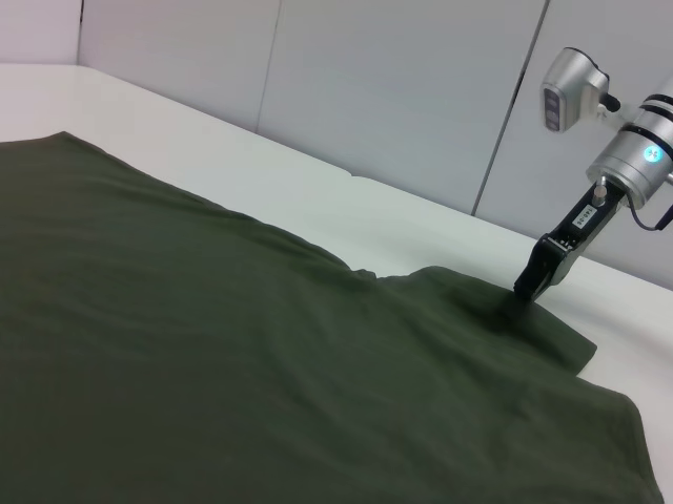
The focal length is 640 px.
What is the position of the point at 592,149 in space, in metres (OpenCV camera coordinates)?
(0.340, -0.138, 0.834)

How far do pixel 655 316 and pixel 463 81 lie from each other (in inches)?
15.56

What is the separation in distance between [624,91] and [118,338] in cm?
67.9

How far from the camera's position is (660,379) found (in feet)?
1.876

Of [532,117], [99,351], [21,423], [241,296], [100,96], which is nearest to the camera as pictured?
[21,423]

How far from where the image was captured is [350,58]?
37.61 inches

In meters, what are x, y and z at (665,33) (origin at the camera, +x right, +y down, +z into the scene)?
(0.398, -0.266, 0.766)

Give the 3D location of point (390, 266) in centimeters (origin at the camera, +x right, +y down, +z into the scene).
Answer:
(6.4, 1.0, 66.6)

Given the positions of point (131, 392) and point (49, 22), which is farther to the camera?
point (49, 22)

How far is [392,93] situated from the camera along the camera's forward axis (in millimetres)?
939

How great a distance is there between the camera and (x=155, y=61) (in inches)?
43.91

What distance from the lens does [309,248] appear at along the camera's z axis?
0.637 m

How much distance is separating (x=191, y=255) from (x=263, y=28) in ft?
1.848

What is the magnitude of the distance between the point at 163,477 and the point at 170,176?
1.594 feet

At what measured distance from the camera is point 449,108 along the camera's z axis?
2.974ft

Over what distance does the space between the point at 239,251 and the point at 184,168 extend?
0.791 feet

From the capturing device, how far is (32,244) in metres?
0.524

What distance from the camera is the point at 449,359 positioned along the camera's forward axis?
0.500m

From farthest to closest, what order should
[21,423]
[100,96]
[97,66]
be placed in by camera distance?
[97,66], [100,96], [21,423]

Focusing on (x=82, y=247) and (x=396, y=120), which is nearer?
(x=82, y=247)

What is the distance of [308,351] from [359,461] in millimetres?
113

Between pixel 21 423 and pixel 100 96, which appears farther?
pixel 100 96

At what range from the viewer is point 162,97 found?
1.122 meters
